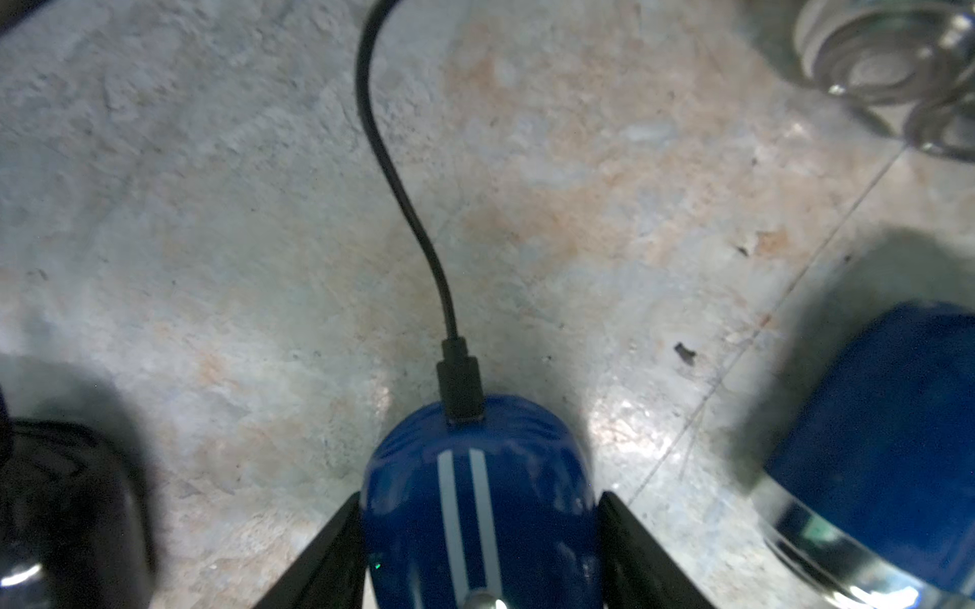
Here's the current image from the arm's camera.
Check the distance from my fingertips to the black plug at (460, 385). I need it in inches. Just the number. 1.4
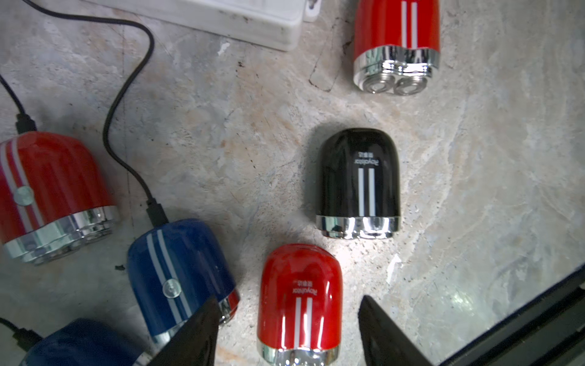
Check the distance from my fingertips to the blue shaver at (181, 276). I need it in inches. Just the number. 2.6
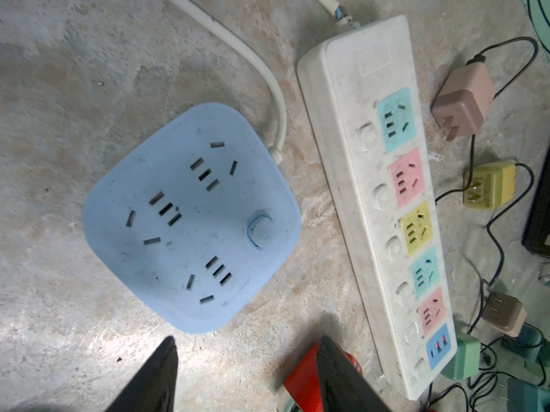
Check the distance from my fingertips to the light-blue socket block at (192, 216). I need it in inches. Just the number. 2.4
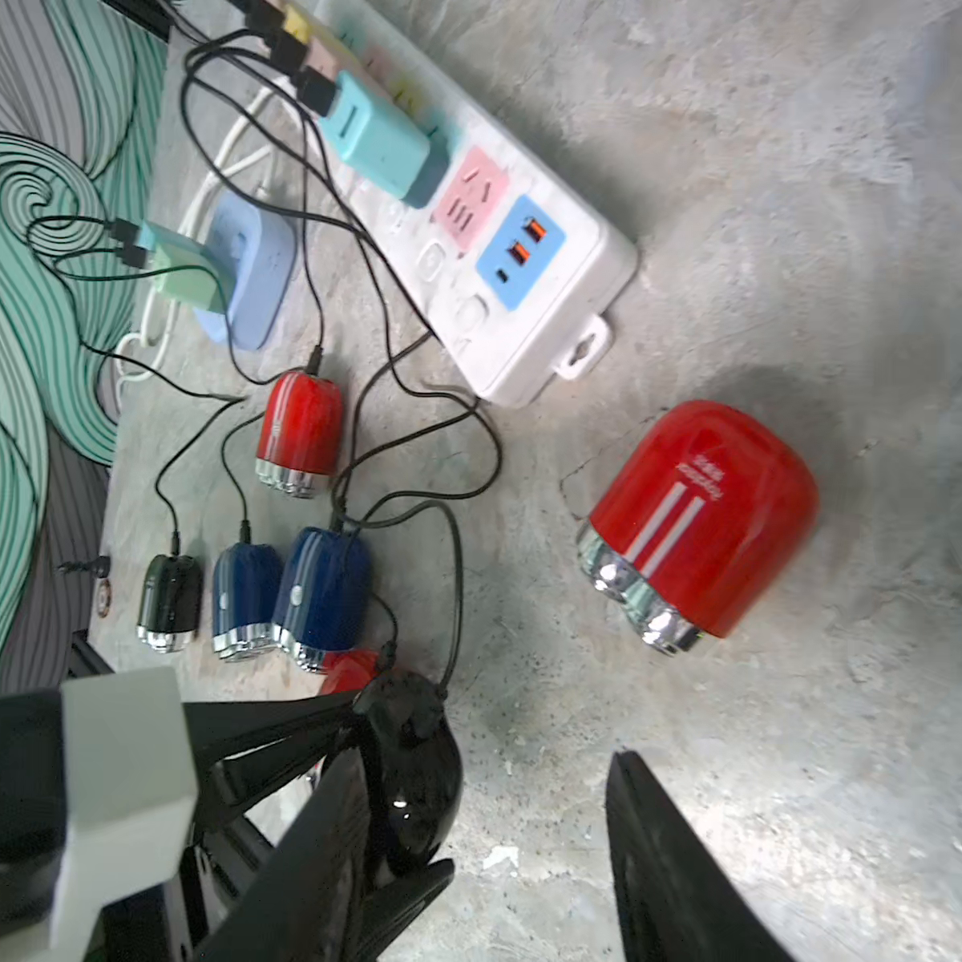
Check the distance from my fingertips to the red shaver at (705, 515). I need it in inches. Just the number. 3.9
